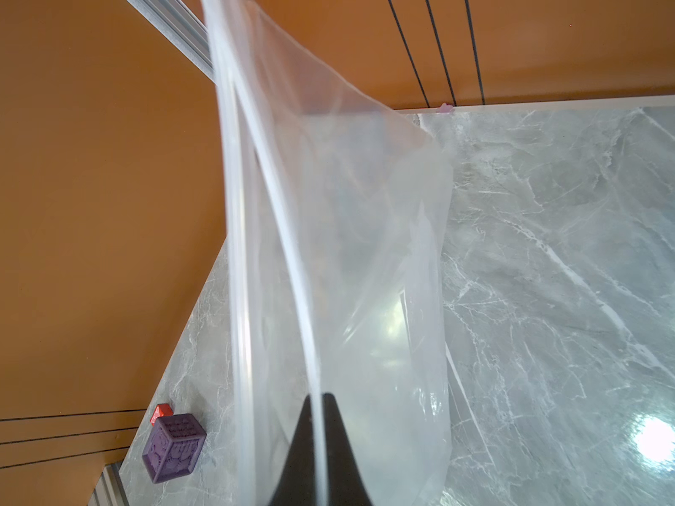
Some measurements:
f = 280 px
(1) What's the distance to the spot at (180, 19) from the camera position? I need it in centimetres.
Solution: 42.3 centimetres
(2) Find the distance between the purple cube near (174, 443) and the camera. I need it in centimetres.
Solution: 37.8 centimetres
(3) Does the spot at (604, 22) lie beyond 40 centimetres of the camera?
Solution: no
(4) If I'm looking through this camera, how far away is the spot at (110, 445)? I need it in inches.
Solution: 20.5 inches
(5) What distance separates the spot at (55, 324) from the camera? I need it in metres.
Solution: 0.414 metres
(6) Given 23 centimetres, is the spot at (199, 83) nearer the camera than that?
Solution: no
